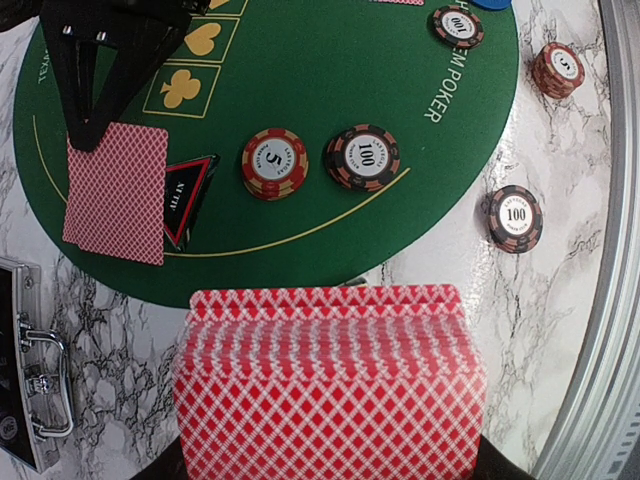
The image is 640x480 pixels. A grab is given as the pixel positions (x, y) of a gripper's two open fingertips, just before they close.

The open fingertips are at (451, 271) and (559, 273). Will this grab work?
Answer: No

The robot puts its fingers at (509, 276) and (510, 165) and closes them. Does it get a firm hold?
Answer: Yes

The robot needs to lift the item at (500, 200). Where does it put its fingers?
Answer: [[503, 171], [516, 268]]

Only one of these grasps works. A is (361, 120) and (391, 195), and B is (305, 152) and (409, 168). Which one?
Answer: A

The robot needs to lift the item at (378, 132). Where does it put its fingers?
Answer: [[339, 227], [388, 102]]

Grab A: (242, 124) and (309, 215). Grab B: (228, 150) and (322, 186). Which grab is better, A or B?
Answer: A

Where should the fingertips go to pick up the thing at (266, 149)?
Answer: [[234, 201], [314, 134]]

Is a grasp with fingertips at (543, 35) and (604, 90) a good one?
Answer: No

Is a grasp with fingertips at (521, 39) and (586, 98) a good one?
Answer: Yes

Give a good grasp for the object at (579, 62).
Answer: [[528, 42], [577, 104]]

